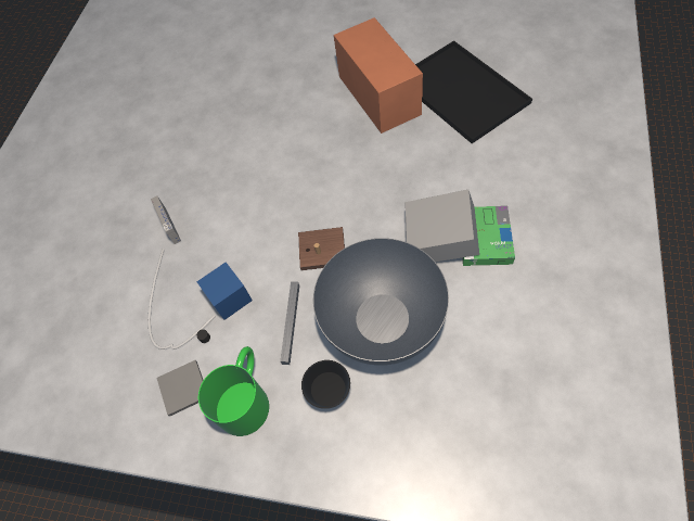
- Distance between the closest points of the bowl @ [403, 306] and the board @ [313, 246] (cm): 3.9 cm
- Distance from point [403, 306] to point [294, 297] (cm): 16.6 cm
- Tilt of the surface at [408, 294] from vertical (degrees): 56 degrees
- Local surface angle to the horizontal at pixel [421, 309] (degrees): 37 degrees
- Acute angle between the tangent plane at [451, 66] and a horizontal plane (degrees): 0 degrees
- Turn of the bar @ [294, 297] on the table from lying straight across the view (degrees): 86 degrees
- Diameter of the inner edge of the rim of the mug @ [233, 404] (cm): 7.3 cm
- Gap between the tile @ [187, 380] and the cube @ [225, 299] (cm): 7.3 cm
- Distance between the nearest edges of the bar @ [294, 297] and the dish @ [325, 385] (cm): 3.7 cm
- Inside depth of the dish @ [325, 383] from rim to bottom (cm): 2.5 cm
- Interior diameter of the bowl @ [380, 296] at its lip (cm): 18.3 cm
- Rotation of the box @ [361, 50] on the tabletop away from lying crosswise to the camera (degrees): 63 degrees
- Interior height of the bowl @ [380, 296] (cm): 7.7 cm
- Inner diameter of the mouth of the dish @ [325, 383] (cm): 6.4 cm
